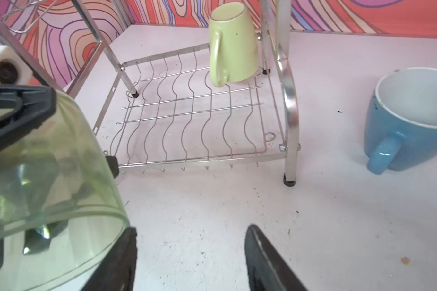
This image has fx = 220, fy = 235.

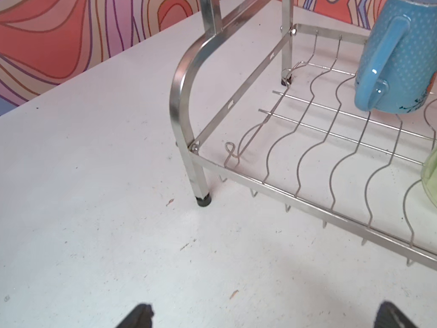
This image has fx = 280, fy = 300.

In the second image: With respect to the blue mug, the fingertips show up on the left side of the frame.
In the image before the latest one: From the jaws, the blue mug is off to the right as seen in the photo.
